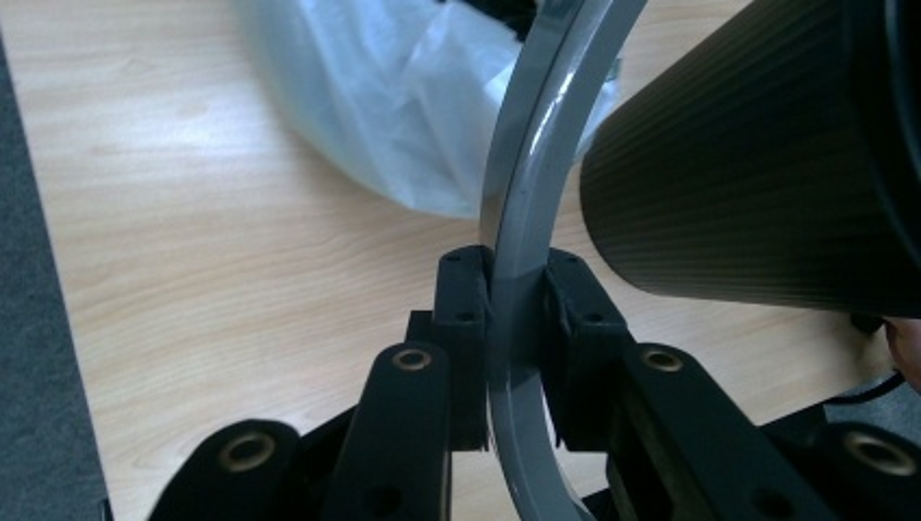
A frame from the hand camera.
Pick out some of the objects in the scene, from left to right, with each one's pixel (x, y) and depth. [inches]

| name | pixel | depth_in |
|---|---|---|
| clear plastic bag | [402, 96] | 10.0 |
| black ribbed cylinder | [776, 161] | 8.8 |

